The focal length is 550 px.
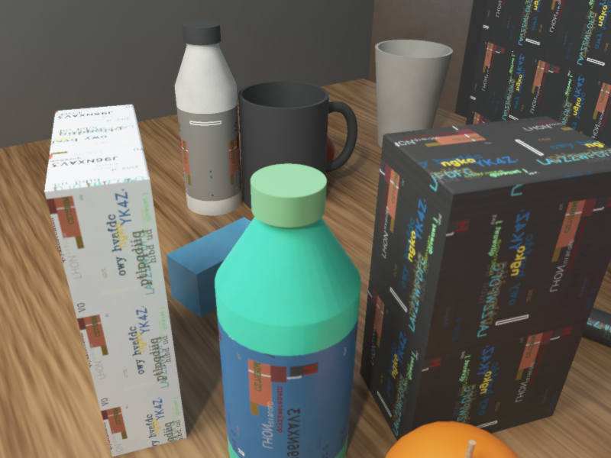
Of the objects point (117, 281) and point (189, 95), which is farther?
point (189, 95)

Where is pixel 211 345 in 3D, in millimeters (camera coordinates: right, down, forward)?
(-62, 76, 361)

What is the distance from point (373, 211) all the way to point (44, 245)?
0.289m

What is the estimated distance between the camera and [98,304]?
239 millimetres

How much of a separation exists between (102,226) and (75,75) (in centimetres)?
49.1

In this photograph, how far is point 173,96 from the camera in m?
0.721

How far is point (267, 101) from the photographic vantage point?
525 millimetres

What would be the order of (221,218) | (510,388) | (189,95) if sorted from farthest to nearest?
(221,218)
(189,95)
(510,388)

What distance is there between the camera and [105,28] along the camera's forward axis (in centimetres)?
63.6

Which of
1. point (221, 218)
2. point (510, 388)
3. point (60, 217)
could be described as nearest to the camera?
point (60, 217)

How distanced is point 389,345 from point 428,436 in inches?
2.48

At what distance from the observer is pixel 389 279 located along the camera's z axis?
27.8 centimetres

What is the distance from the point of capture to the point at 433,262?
0.231 m

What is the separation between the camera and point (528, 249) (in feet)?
0.781

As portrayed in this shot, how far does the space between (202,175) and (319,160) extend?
10.5 centimetres

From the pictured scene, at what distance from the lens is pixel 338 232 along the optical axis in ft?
1.590

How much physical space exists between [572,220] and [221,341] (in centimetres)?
16.2

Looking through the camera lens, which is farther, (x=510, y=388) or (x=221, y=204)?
(x=221, y=204)

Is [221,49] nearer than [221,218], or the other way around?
[221,218]

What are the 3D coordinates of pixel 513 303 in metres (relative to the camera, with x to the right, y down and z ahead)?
(0.096, 0.034, 0.253)

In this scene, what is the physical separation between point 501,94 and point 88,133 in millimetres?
437

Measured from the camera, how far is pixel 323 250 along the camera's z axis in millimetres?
221

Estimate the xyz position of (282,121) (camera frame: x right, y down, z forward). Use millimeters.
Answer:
(-19, -89, 459)
